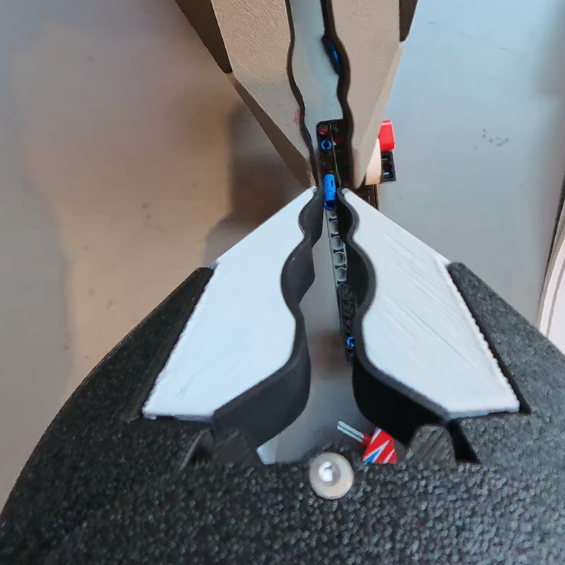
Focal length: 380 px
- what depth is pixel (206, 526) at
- 5.3 cm.
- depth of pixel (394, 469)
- 5.5 cm.
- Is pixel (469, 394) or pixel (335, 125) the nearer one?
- Pixel (469, 394).
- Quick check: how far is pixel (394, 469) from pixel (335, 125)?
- 15.5 cm.
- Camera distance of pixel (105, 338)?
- 21.7 cm.
